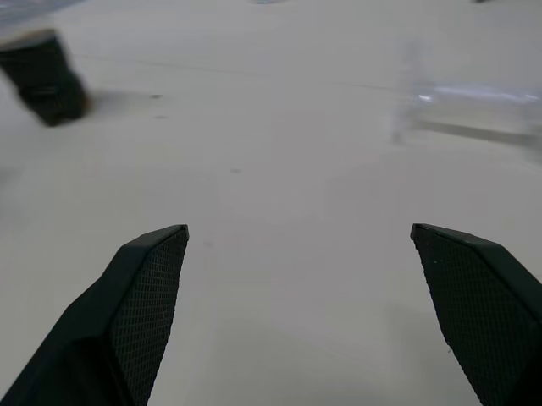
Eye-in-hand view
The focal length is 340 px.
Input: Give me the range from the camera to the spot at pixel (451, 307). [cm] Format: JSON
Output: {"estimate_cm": 8.2}
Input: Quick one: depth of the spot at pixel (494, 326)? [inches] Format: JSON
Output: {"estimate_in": 2.6}
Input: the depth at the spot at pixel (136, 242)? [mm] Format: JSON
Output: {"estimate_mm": 80}
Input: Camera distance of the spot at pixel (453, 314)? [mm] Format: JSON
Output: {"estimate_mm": 81}
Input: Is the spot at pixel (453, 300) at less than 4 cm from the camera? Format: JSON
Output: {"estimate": false}
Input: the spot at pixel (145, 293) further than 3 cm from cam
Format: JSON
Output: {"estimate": true}
